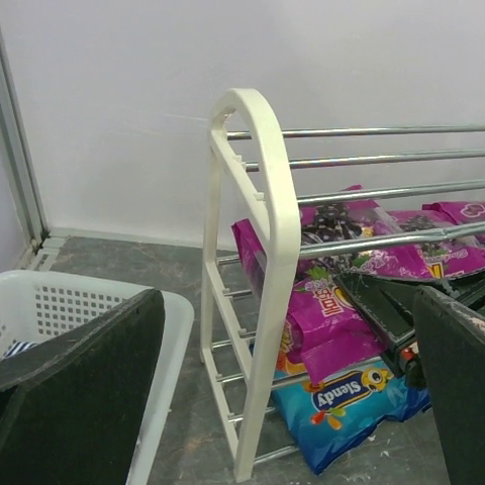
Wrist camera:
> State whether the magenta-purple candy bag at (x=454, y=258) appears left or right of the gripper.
Right
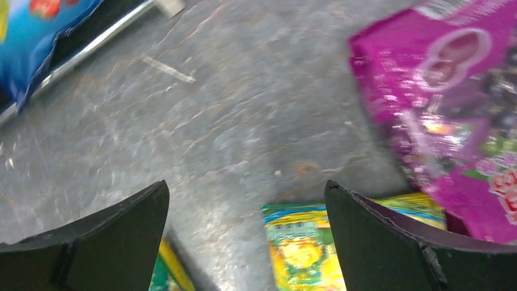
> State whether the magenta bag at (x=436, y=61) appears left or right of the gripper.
Right
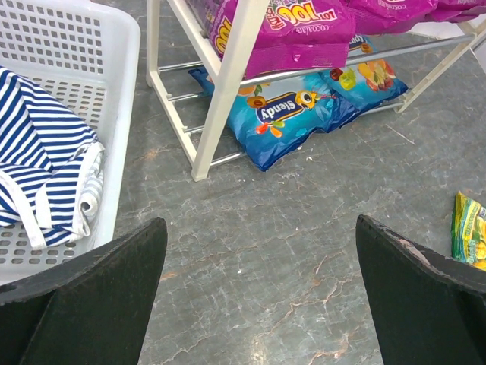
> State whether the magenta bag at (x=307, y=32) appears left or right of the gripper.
Right
